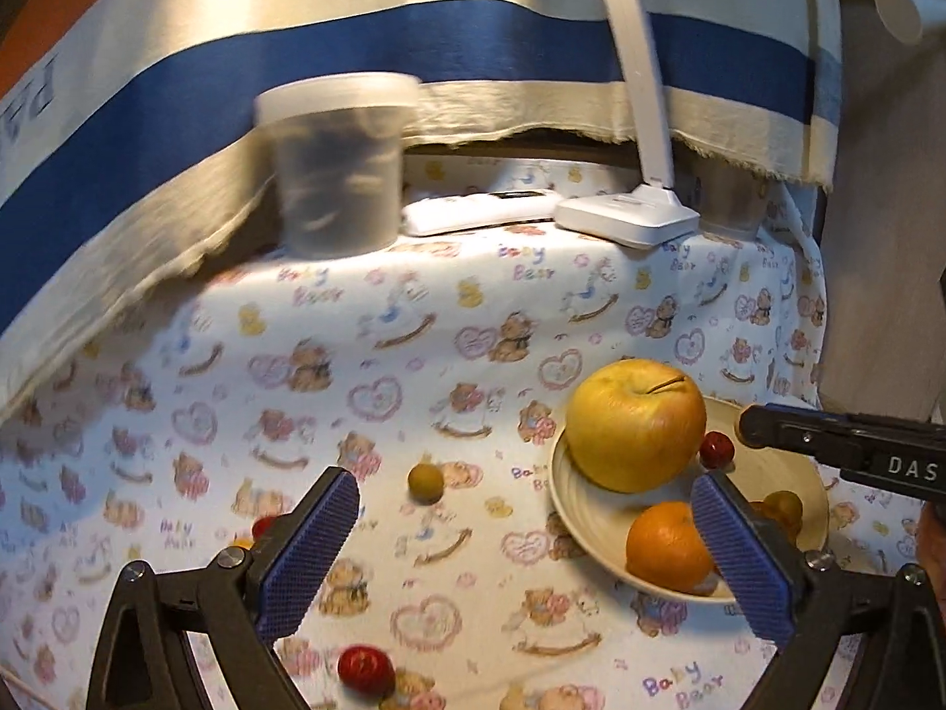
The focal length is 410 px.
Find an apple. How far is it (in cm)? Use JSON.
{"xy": [635, 422], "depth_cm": 21.3}
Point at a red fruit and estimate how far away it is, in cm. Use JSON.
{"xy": [364, 670], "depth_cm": 12.6}
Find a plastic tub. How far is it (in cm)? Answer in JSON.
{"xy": [334, 129], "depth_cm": 17.9}
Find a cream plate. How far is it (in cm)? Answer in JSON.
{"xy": [598, 517], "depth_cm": 23.3}
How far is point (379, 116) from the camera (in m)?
0.189
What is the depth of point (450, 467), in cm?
27.3
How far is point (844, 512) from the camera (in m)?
0.230
